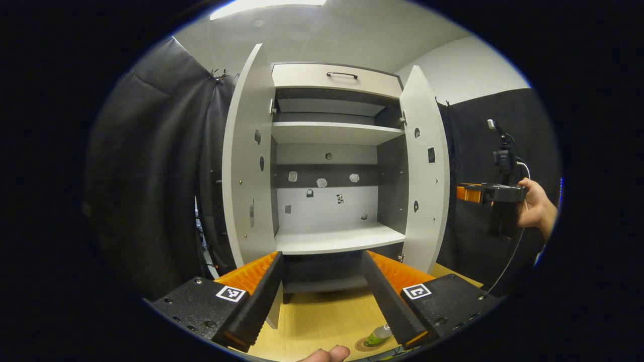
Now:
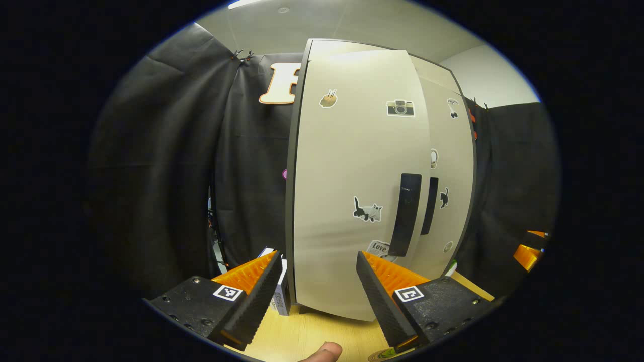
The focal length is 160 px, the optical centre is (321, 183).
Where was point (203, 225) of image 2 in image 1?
[193, 232]
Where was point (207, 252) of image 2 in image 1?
[197, 255]
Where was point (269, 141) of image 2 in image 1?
hidden
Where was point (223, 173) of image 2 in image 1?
[206, 184]
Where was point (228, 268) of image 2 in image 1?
[219, 269]
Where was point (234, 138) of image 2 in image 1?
[214, 153]
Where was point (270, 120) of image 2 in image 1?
hidden
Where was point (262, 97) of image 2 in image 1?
hidden
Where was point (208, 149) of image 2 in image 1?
[192, 163]
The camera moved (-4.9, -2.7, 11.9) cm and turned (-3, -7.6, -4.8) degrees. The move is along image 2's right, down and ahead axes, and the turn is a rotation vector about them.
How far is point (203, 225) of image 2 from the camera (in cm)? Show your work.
Same point in image 1: (193, 232)
Lens distortion: too large to triangulate
Depth ≈ 54.8 cm
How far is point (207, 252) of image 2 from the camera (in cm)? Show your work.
Same point in image 1: (197, 255)
Lens distortion: too large to triangulate
Depth ≈ 54.3 cm
